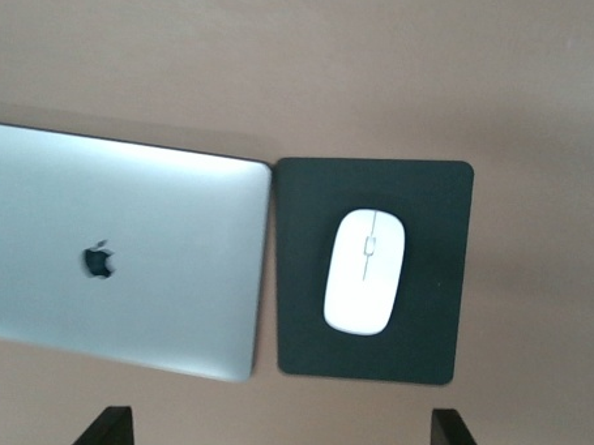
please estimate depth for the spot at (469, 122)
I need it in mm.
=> 396 mm from the camera.
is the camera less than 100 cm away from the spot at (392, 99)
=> yep
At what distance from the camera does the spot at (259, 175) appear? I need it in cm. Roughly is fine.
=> 42 cm from the camera.
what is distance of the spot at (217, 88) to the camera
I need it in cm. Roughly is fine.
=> 42 cm.
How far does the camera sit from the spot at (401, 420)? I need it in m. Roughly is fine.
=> Maybe 0.48 m.
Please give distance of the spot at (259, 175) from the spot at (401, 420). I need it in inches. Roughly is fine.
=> 11 in or so.
